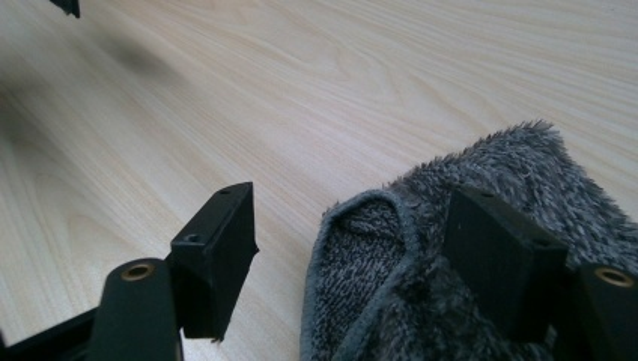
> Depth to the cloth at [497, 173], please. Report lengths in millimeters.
around 122 millimeters
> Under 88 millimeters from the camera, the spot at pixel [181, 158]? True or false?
false
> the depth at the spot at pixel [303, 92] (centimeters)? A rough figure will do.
around 20 centimeters
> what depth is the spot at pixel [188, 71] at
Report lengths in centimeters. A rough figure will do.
around 22 centimeters
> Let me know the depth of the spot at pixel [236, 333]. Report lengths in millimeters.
around 128 millimeters
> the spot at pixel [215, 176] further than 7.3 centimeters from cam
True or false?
true
